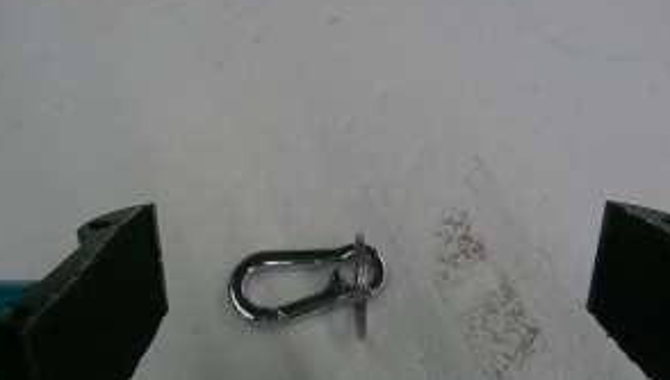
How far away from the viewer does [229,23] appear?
0.680ft

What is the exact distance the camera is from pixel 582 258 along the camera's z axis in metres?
0.17

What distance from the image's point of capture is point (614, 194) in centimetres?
17.8

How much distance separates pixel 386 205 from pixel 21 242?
0.396ft

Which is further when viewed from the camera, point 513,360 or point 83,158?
point 83,158

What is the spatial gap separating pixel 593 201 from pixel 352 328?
0.10 meters

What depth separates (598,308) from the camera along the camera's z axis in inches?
4.32

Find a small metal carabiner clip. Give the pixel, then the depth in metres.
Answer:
(308,281), 0.156 metres

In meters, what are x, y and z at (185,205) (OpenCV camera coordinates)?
(-0.051, 0.005, 0.166)

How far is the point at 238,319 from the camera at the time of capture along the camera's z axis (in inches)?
5.88

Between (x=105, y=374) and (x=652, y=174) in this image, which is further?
(x=652, y=174)

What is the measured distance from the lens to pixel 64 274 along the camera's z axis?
0.237 feet

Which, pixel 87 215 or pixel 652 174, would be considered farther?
pixel 652 174

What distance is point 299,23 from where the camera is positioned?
0.21 metres

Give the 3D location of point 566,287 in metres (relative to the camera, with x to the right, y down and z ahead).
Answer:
(0.075, 0.032, 0.160)

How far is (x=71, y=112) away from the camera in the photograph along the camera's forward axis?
18.2 cm

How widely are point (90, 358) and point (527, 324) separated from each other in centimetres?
12.7

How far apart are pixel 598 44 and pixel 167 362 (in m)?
0.21
